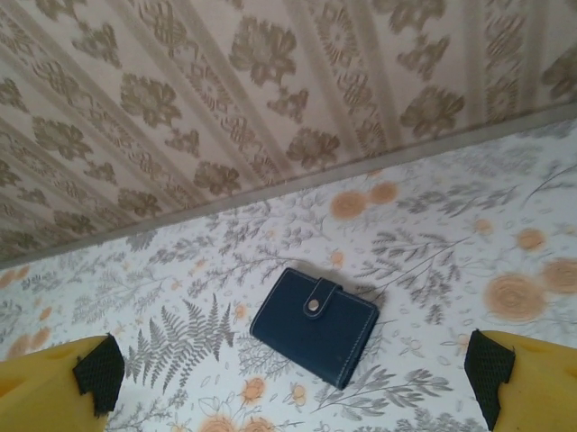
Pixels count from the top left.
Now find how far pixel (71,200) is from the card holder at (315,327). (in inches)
17.2

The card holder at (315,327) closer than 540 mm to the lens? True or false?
True.

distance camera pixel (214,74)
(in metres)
0.355

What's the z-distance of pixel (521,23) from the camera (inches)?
12.1

